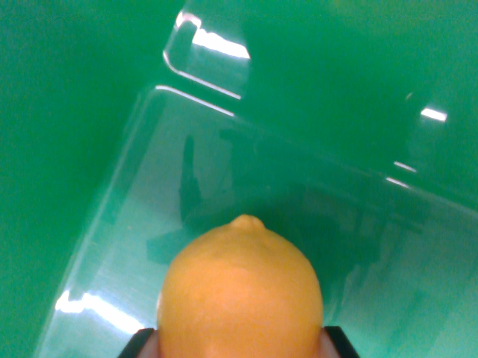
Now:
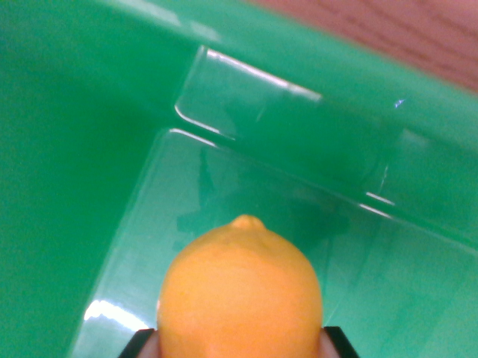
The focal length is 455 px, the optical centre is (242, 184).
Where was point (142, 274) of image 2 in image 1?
[120, 275]
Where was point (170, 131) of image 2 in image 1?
[156, 88]
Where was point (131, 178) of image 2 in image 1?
[104, 150]
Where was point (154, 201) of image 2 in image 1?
[136, 180]
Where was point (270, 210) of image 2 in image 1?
[286, 192]
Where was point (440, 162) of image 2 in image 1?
out of view
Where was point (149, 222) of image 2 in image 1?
[129, 208]
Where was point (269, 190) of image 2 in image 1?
[284, 165]
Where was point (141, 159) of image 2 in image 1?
[117, 126]
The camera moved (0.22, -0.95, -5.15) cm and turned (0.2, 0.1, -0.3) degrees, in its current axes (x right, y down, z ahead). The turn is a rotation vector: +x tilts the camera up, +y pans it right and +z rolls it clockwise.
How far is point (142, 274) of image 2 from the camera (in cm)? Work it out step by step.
In image 1: (120, 275)
Lens distortion: small
Corrected for the turn = (120, 275) rotated by (-0.2, -0.1, 0.3) degrees = (119, 276)
Disparity in x = 119 - 142 = -23 px
Pixels from centre = 119 - 242 = -123 px
Depth = (focal length * move right - pixels from centre * move ahead) / disparity = (455 * 0.22 - (-123) * (-5.15)) / (-23) = (100.1 - 633.45) / (-23) = -533.35 / (-23) = 23.2 cm
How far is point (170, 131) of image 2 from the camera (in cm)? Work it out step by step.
In image 1: (156, 88)
Lens distortion: small
Corrected for the turn = (156, 88) rotated by (-0.2, -0.1, 0.3) degrees = (156, 89)
Disparity in y = 89 - 131 = -42 px
Pixels from centre = 89 - 184 = -95 px
Depth = (focal length * move down - pixels from centre * move ahead) / disparity = (455 * (-0.95) - (-95) * (-5.15)) / (-42) = (-432.25 - 489.25) / (-42) = -921.5 / (-42) = 21.9 cm
